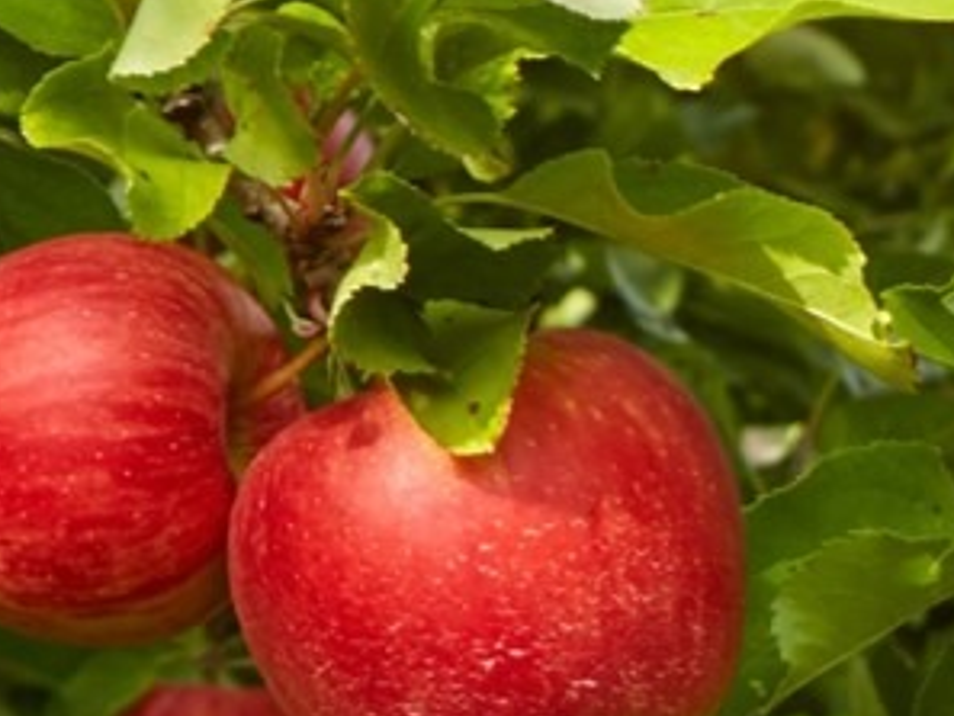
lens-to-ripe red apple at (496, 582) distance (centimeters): 75.6
